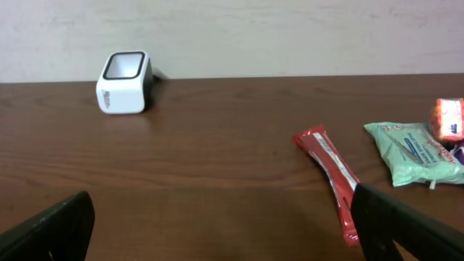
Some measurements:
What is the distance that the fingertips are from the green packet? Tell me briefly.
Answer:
33.3 cm.
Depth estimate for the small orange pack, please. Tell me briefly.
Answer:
It's roughly 33.0 cm from the lens.
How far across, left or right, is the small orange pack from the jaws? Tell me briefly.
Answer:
Close to 29.9 cm right.
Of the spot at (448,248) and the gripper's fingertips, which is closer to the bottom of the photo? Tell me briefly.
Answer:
The spot at (448,248) is closer to the bottom edge than the gripper's fingertips.
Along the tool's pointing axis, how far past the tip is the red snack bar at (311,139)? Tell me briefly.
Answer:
Roughly 25.9 cm.
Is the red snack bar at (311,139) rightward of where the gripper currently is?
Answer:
yes
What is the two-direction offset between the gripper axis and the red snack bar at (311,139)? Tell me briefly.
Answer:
It's 13.7 cm right and 11.5 cm down.
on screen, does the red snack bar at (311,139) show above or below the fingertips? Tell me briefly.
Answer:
In the image, the red snack bar at (311,139) is above the fingertips.
